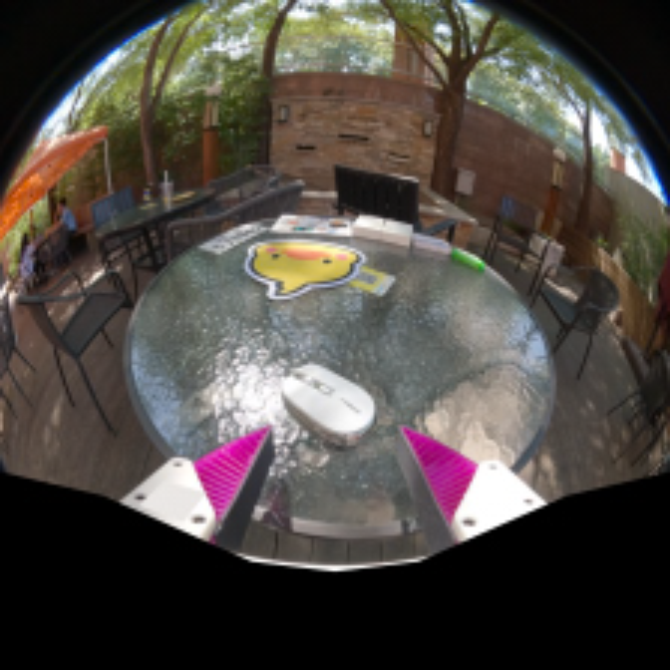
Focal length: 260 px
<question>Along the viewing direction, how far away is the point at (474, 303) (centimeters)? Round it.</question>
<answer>About 44 centimeters from the camera.</answer>
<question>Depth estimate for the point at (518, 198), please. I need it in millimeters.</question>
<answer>About 3543 millimeters.</answer>
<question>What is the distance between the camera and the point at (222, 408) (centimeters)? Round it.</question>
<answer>Roughly 24 centimeters.</answer>
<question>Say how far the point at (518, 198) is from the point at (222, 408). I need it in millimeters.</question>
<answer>My estimate is 5594 millimeters.</answer>
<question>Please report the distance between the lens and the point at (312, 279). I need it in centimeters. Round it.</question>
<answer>The depth is 44 centimeters.</answer>
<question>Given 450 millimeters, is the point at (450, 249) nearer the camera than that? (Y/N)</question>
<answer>N</answer>
